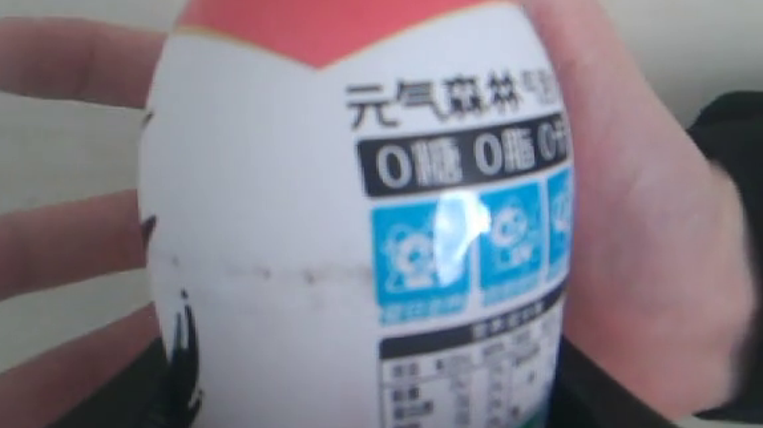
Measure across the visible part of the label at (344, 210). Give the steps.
Physical size ~ 5.6 cm
Edges: (140, 210), (572, 210)
Apparent size = 572 - 140 = 432 px
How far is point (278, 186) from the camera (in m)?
0.073
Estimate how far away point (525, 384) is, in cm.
8.5
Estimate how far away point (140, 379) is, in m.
0.092
